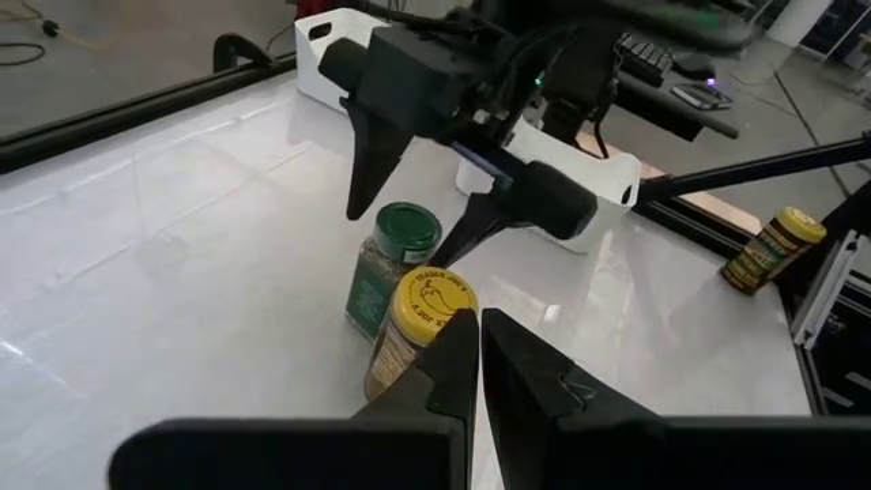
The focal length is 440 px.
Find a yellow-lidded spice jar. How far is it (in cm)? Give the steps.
Position in the image: (794, 232)
Edge pixels: (757, 236), (785, 265)
Size in the image = √((785 - 757)² + (265 - 236)²) = 40 px
Actual size ≈ 4.4 cm
Depth = focal length × actual size / size in the image = 440 × 4.4 / 40 = 48.4 cm
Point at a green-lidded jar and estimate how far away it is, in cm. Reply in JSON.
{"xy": [398, 249], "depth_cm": 27.3}
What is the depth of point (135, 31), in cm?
214.3
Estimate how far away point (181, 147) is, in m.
0.43
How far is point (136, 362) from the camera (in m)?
0.28
